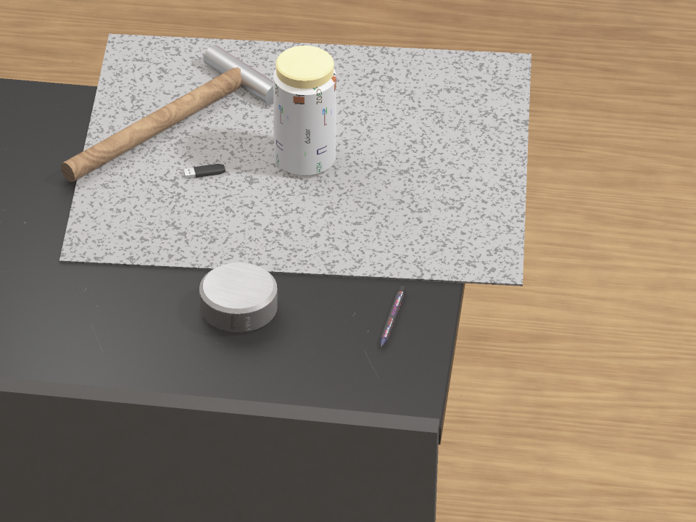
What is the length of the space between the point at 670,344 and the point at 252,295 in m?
1.263

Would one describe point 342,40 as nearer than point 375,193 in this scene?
No

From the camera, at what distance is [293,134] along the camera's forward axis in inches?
135.43

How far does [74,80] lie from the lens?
4870 mm

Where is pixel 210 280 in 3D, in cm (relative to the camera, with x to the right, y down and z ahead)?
(-15.0, 2.2, 329.3)

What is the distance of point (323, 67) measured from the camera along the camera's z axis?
3.408m

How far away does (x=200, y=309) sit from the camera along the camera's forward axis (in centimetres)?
329.9

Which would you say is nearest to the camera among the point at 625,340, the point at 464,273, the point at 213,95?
the point at 464,273

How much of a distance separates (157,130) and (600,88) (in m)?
1.487

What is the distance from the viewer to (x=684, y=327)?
442.4cm

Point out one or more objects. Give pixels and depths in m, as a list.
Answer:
- jar (304, 111): 3.416 m
- can (238, 297): 3.272 m

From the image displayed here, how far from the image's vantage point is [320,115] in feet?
11.241

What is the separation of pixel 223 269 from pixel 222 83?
13.82 inches

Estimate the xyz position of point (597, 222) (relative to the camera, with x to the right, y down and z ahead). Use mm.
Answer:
(381, -58, 4606)

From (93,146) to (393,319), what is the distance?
44.1 centimetres

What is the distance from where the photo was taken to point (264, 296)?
327.4 centimetres

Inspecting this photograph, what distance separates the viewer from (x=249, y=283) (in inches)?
129.51

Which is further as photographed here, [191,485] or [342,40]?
[342,40]
